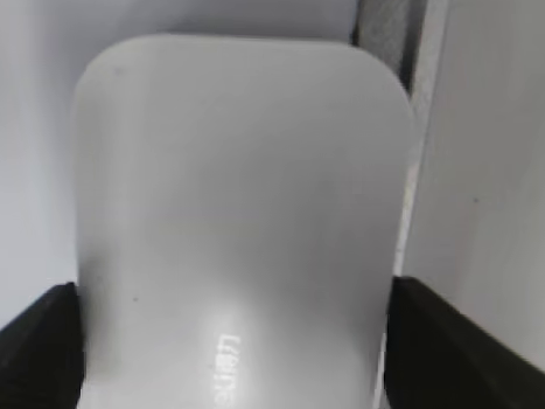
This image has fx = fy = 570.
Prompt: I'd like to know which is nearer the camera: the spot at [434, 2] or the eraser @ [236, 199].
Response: the eraser @ [236, 199]

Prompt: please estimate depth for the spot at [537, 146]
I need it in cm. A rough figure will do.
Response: ~15 cm

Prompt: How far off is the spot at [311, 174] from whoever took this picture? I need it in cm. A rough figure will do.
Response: ~10 cm

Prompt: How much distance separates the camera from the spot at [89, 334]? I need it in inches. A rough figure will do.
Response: ~4 in

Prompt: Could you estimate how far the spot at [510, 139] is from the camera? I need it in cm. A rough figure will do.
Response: ~15 cm

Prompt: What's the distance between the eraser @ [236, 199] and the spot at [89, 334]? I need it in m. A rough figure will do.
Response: ~0.04 m

